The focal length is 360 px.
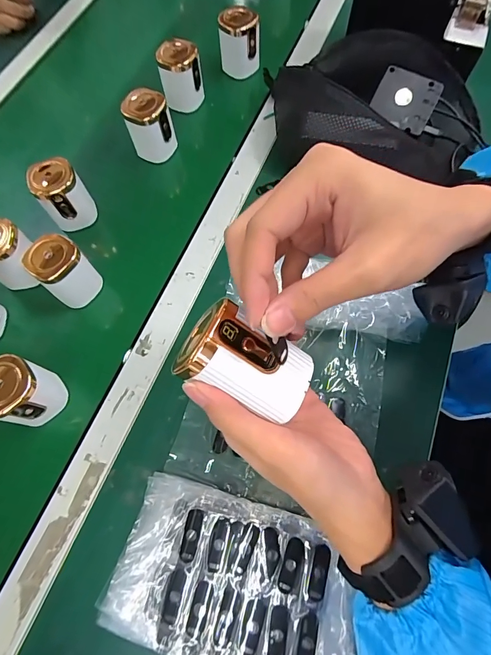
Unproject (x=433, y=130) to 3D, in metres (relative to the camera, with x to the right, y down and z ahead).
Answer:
(0.251, -0.264, 0.481)

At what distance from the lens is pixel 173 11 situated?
0.765m

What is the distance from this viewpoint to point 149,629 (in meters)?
0.295

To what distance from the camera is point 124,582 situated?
308mm

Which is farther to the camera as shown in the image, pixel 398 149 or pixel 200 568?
pixel 398 149

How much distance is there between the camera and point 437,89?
1.514 ft

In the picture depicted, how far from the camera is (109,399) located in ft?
1.305

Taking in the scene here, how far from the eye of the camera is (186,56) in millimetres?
510

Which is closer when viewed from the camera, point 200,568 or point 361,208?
point 361,208

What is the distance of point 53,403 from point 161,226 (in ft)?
1.233

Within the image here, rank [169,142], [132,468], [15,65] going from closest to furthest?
[132,468]
[169,142]
[15,65]

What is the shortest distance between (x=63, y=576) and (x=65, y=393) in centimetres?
17.5

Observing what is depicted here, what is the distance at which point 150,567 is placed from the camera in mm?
308

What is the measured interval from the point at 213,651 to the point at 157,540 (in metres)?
0.093

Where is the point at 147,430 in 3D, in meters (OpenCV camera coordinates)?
(-0.105, 0.109, 0.382)

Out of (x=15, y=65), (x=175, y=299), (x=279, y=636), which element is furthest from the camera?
(x=15, y=65)

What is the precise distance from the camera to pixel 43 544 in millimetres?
348

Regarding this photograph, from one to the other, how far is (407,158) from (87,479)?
52.3 centimetres

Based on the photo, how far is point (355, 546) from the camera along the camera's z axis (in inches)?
8.81

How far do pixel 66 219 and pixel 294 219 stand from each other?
0.401m

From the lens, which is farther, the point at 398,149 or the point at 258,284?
the point at 398,149

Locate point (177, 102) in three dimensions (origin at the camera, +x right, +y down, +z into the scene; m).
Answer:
(-0.106, -0.350, 0.560)

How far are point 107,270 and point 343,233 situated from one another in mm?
566
